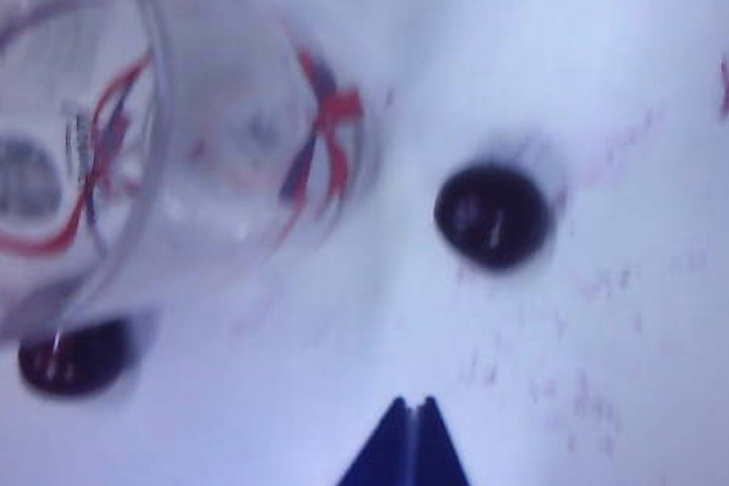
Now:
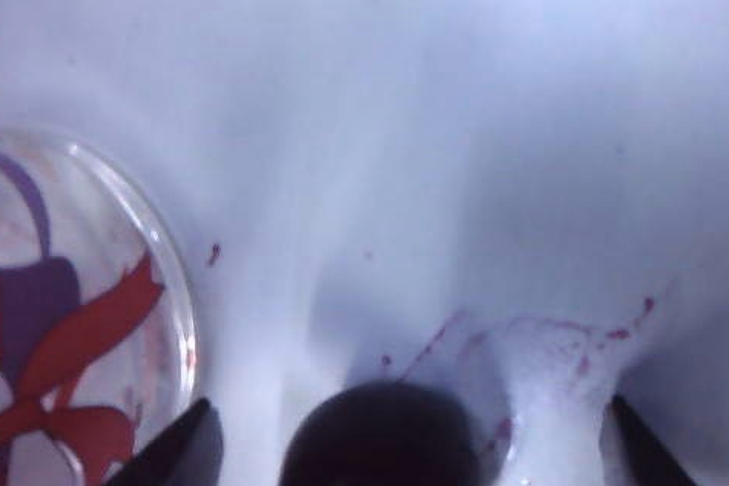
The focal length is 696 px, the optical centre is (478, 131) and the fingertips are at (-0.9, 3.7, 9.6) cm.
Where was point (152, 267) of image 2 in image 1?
[358, 98]
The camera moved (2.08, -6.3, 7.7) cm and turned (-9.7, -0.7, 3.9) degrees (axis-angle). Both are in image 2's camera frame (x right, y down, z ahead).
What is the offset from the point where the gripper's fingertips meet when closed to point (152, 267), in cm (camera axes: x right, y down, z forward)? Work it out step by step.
In image 1: (358, 98)
Lens distortion: small
With the camera's turn undone = (358, 98) rotated by (9.7, 0.7, -3.9) degrees = (358, -14)
Parallax in y = -14 - 267 = -281 px
Pixels from centre = -14 - 131 = -145 px
Depth = (focal length · move down - pixels from centre · move ahead) / parallax = (696 · (-6.3) - (-145) · 7.7) / (-281) = (-4384.8 - (-1116.5)) / (-281) = -3268.3 / (-281) = 11.6 cm
Right of the camera = (x - centre x) · depth / focal length = (152 - 478) · 11.6 / 696 = -5.4 cm
Down from the camera = (y - centre y) · depth / focal length = (267 - 131) · 11.6 / 696 = 2.3 cm
From the fingertips = (right, down, depth) - fingertips = (-5.4, 2.3, 11.6) - (-0.9, 3.7, 9.6) = (-4.5, -1.4, 2.0) cm
Is that point where the fingertips would close? no
